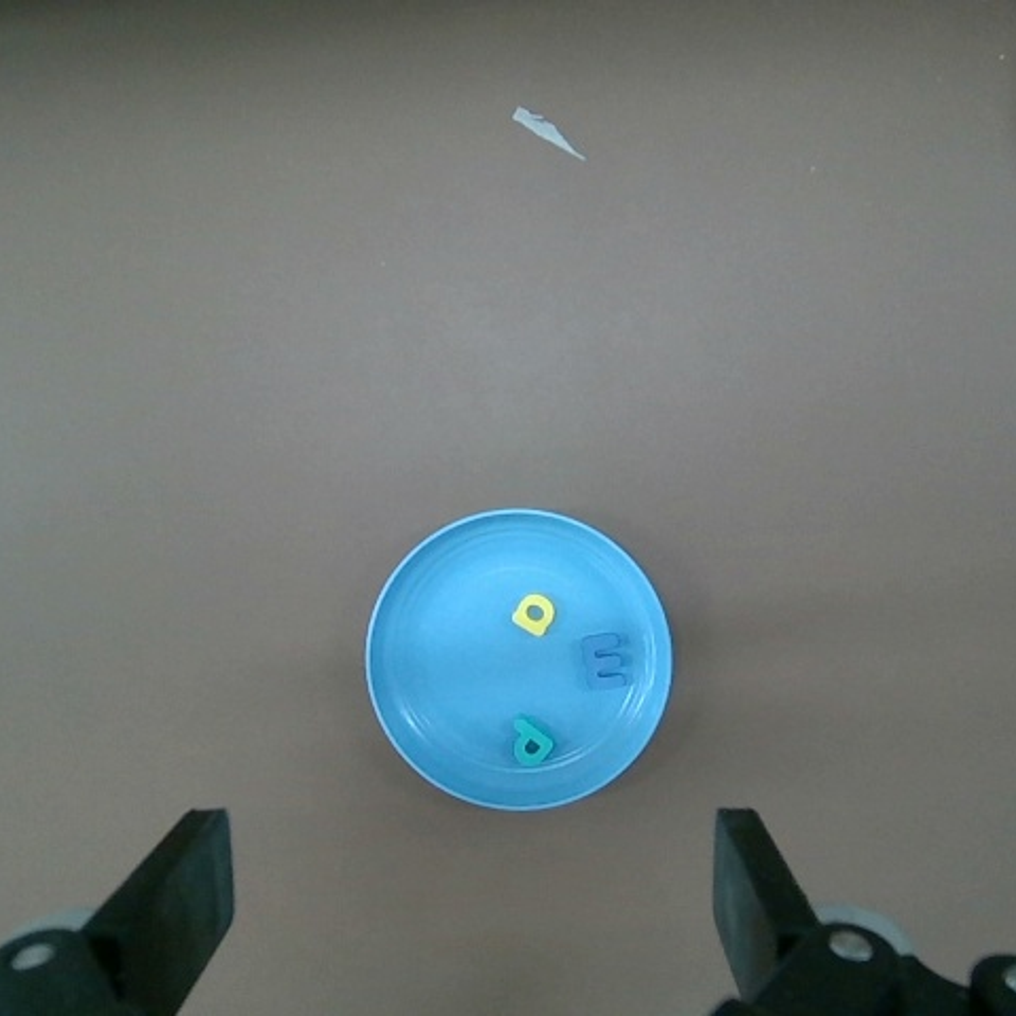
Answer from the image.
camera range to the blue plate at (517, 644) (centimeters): 54.8
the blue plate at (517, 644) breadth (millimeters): 197
